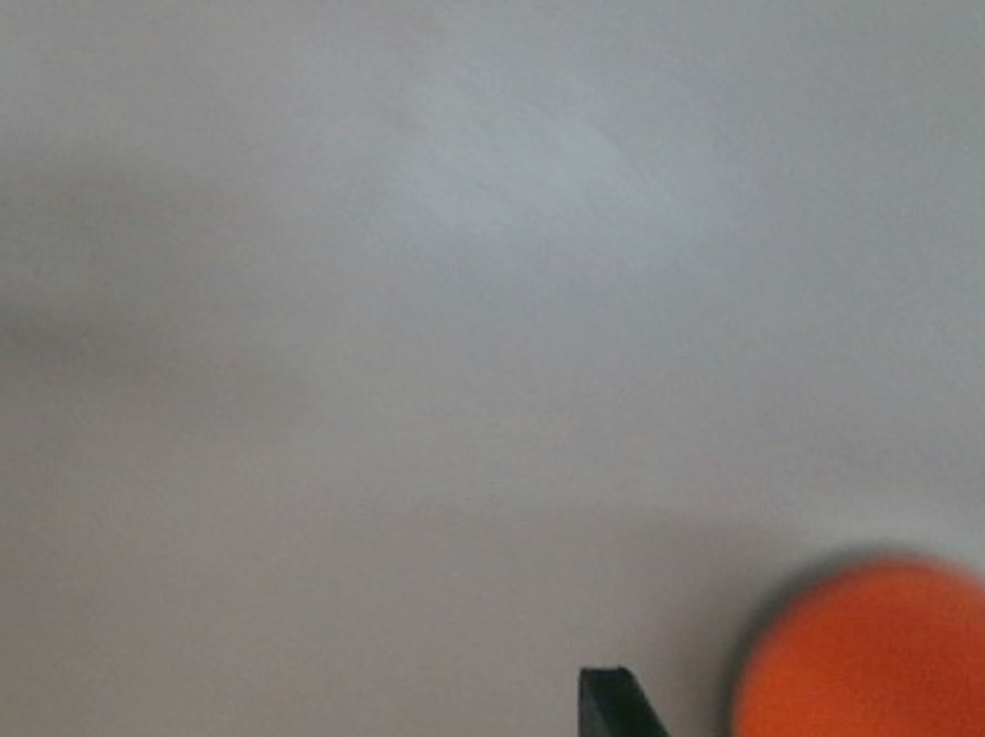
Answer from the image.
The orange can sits 411 mm from the gripper's fingertips.
